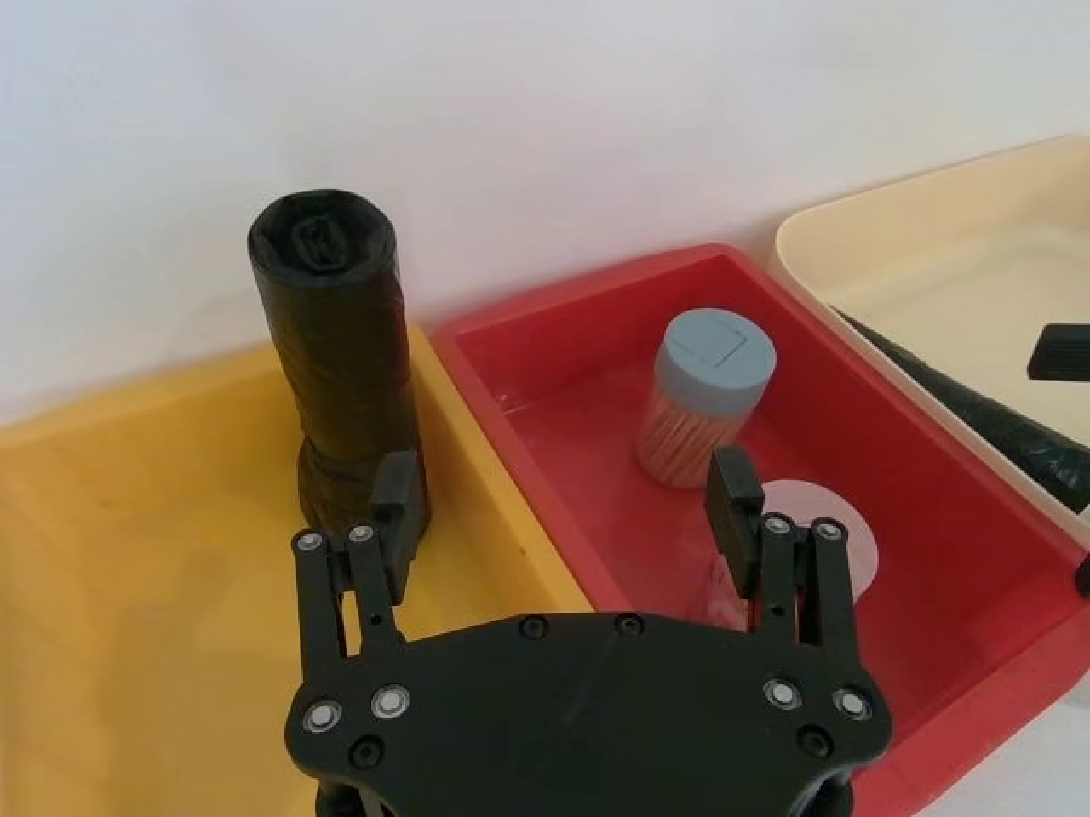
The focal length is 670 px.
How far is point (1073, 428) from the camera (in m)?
0.405
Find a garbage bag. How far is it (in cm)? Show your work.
Pixel: (336, 366)
Opposite edges: (282, 370), (407, 344)
Span in the image = sqrt((407 - 282)^2 + (370 - 344)^2) = 128 px
Actual span: about 4.0 cm
Depth = focal length * actual span / span in the image = 670 * 4.0 / 128 = 20.9 cm
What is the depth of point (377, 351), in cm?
20.7
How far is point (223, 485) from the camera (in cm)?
31.2
